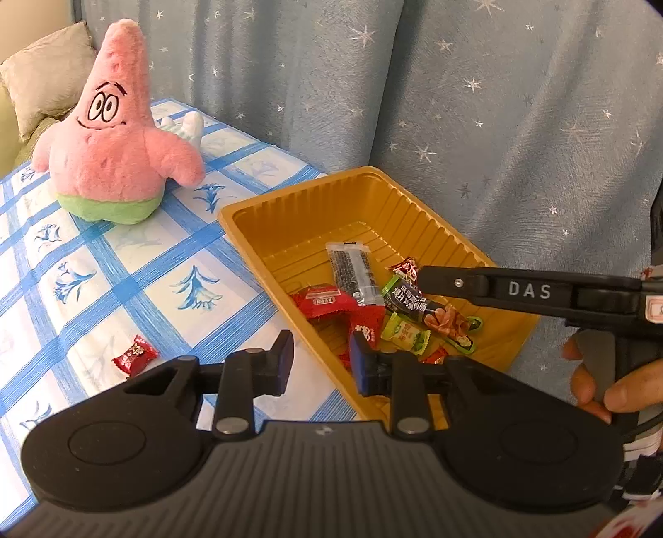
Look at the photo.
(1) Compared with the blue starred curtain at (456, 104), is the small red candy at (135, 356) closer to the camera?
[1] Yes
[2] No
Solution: 1
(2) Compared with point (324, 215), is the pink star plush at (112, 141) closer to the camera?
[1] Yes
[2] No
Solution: 1
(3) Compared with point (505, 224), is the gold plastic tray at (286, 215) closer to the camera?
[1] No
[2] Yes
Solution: 2
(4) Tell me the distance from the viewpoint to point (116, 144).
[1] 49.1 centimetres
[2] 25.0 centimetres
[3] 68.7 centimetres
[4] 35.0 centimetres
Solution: 2
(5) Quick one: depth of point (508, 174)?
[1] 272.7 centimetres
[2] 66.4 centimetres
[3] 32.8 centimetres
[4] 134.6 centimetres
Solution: 3
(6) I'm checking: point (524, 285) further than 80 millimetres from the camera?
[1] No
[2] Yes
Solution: 2
